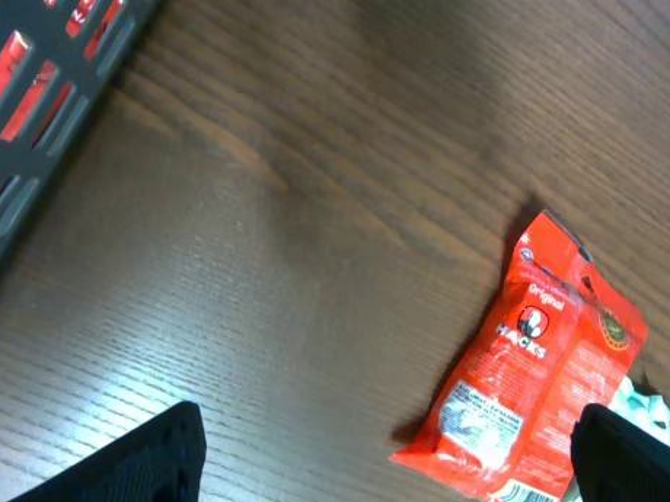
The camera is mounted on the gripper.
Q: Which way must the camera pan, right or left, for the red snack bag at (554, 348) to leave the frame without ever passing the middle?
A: left
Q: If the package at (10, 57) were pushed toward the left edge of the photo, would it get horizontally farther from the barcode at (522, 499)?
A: yes
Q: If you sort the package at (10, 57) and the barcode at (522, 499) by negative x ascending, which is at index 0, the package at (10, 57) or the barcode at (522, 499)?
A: the barcode
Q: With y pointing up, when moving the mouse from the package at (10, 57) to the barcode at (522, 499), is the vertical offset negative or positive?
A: negative
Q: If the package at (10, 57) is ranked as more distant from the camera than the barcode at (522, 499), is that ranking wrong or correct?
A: wrong
